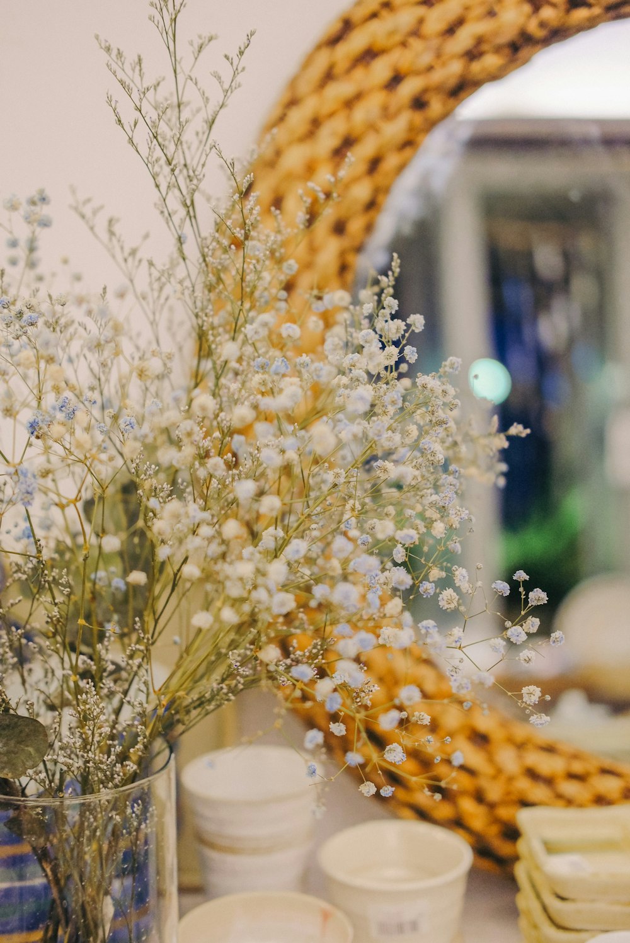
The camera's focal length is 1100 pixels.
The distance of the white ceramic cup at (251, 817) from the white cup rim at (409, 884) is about 89 mm.
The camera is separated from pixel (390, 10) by 619 mm.
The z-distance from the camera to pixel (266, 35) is 658 mm.
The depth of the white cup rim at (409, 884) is 540 mm.
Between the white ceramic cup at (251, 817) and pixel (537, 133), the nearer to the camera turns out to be the white ceramic cup at (251, 817).
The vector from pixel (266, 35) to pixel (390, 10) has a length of 82 mm.
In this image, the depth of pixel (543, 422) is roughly 752 mm.
